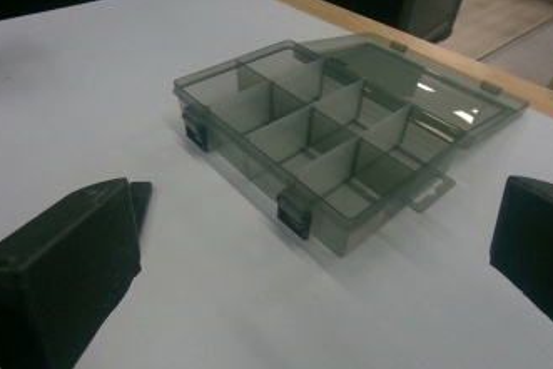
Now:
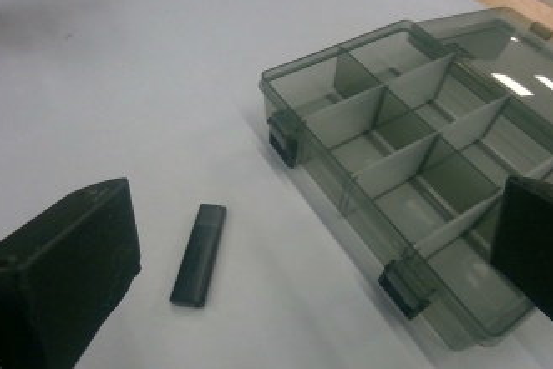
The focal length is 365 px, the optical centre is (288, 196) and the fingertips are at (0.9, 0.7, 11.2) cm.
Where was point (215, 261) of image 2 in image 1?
[144, 222]
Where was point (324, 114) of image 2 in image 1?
[225, 103]
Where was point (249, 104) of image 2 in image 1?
[171, 113]
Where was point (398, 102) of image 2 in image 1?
[286, 94]
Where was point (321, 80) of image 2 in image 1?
[227, 87]
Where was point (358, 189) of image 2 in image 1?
[250, 145]
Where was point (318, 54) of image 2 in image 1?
[220, 66]
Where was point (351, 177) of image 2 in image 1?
[245, 138]
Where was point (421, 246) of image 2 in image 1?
[299, 173]
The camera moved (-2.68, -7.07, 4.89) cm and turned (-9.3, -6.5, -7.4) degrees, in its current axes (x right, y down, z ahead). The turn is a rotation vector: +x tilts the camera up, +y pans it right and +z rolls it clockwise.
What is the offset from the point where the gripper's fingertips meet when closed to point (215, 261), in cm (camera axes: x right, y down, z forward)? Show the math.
Match in image 1: (144, 222)
Lens distortion: small
Corrected for the turn = (144, 222) rotated by (9.3, 6.5, 7.4) degrees = (191, 147)
Parallax in y = 147 - 261 = -114 px
Pixels from centre = 147 - 196 = -49 px
Depth = (focal length * move down - pixels from centre * move ahead) / parallax = (365 * (-7.07) - (-49) * 4.89) / (-114) = (-2580.55 - (-239.61)) / (-114) = -2340.94 / (-114) = 20.5 cm
Right of the camera = (x - centre x) * depth / focal length = (215 - 288) * 20.5 / 365 = -4.1 cm
Down from the camera = (y - centre y) * depth / focal length = (261 - 196) * 20.5 / 365 = 3.7 cm
Offset = (right, down, depth) - fingertips = (-4.1, 3.7, 20.5) - (0.9, 0.7, 11.2) = (-5.0, 3.0, 9.3) cm
Between the fingers? no
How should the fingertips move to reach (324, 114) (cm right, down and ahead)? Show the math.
Match in image 1: (225, 103)
Lens distortion: small
Corrected for the turn = (225, 103) rotated by (9.3, 6.5, 7.4) degrees = (282, 33)
Parallax in y = 33 - 114 = -81 px
Pixels from centre = 33 - 196 = -163 px
Depth = (focal length * move down - pixels from centre * move ahead) / parallax = (365 * (-7.07) - (-163) * 4.89) / (-81) = (-2580.55 - (-797.07)) / (-81) = -1783.48 / (-81) = 22.0 cm
Right of the camera = (x - centre x) * depth / focal length = (324 - 288) * 22.0 / 365 = 2.2 cm
Down from the camera = (y - centre y) * depth / focal length = (114 - 196) * 22.0 / 365 = -4.9 cm
Offset = (right, down, depth) - fingertips = (2.2, -4.9, 22.0) - (0.9, 0.7, 11.2) = (1.3, -5.6, 10.8) cm
Between the fingers? no
